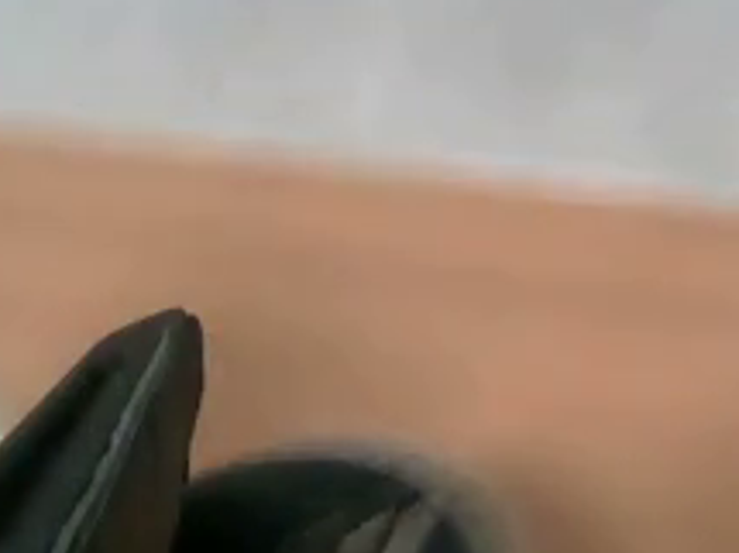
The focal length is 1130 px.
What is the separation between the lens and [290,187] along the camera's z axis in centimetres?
93.7

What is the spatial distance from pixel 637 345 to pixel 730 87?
0.173 metres

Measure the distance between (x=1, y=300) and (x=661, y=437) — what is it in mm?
560

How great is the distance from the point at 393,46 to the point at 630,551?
408 millimetres

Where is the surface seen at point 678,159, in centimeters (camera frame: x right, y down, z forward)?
(21.0, -8.0, 74.8)

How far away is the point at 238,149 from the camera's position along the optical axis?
985 mm

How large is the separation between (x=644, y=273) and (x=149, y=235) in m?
0.416

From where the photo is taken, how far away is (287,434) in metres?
0.739

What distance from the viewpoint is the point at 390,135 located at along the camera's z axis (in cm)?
88.0

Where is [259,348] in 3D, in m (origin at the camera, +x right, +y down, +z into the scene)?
(-0.074, 0.052, 0.823)

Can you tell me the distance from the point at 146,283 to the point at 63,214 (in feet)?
0.476

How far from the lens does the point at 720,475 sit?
0.612m

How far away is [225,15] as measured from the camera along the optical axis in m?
0.893

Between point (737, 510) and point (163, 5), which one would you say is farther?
point (163, 5)

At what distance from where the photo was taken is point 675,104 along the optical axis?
0.723m

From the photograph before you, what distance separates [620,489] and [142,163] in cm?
56.9

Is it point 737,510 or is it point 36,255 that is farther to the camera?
point 36,255

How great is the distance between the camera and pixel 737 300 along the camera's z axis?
2.324 feet

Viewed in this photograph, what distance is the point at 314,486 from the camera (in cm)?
39.5

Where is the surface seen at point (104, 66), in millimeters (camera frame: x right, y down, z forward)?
(-215, -174, 1010)

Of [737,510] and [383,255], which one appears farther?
[383,255]
